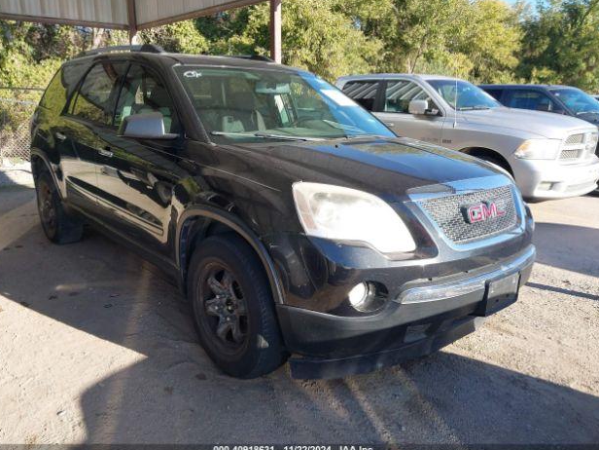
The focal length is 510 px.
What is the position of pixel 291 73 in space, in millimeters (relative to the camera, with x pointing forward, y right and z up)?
(4120, -67, 1218)

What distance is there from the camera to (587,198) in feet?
27.2

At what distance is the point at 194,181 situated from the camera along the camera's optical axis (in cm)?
297

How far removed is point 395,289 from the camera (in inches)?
93.6

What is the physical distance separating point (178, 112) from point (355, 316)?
1.78 meters

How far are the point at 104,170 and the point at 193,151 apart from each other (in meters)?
1.22

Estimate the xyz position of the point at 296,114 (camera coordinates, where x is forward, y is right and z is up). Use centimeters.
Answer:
(383, -3, 83)

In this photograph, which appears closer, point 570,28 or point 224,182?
point 224,182

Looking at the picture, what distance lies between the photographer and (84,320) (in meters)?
3.64

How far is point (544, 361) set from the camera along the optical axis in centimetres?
323

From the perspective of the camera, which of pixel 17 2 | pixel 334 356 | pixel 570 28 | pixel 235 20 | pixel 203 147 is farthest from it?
pixel 570 28

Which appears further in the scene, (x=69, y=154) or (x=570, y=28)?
(x=570, y=28)

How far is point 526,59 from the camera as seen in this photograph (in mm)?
33610

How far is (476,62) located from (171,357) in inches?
1227

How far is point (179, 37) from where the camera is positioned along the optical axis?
1748cm

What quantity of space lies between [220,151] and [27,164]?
27.8 ft

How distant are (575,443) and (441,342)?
767 mm

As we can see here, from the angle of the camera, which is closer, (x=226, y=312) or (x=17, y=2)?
(x=226, y=312)

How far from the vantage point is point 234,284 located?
2828 millimetres

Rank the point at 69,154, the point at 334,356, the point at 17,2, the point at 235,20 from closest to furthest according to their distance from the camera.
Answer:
the point at 334,356, the point at 69,154, the point at 17,2, the point at 235,20

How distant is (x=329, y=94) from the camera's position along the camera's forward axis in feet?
13.6

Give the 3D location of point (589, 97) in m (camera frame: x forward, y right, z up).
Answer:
(9.38, 5.31, 2.32)

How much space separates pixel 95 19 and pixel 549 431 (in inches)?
459
